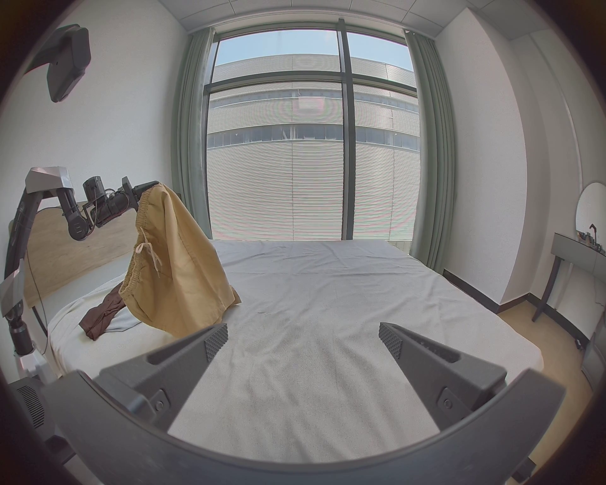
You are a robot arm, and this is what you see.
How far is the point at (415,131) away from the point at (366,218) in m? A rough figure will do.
1.1 m
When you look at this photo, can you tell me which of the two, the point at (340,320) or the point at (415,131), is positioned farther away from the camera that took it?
The point at (415,131)
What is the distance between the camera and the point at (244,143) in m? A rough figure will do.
1.4 m
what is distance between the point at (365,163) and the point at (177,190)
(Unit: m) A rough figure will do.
1.8 m
